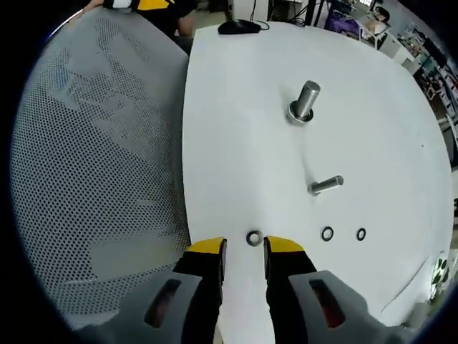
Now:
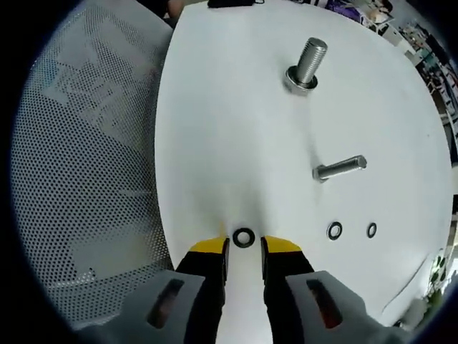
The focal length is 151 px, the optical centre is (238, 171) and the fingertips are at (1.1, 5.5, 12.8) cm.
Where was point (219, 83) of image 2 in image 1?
[231, 114]
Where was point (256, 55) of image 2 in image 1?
[262, 88]
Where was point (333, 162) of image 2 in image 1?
[323, 179]
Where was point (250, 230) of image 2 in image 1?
[259, 232]
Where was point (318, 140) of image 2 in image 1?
[311, 163]
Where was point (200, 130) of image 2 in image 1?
[214, 153]
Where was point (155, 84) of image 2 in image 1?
[175, 105]
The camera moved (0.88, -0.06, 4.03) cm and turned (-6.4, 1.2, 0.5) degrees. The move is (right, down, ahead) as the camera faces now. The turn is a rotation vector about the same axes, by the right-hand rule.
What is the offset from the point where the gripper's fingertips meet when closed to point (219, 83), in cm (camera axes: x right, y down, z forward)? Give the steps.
Match in image 1: (231, 114)
Lens distortion: too large to triangulate
Depth ≈ 15.0 cm
Right of the camera ≈ -2.2 cm
Down from the camera ≈ -9.9 cm
Offset = (right, down, depth) − fingertips = (-2.2, -9.9, 15.0) − (1.1, 5.5, 12.8) = (-3.3, -15.4, 2.2) cm
Between the fingers? no
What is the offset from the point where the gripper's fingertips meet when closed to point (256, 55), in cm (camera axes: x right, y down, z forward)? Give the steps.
Match in image 1: (262, 88)
Lens distortion: too large to triangulate
Depth ≈ 15.7 cm
Right of the camera ≈ 2.4 cm
Down from the camera ≈ -15.4 cm
Offset = (right, down, depth) − fingertips = (2.4, -15.4, 15.7) − (1.1, 5.5, 12.8) = (1.3, -20.9, 2.9) cm
Between the fingers? no
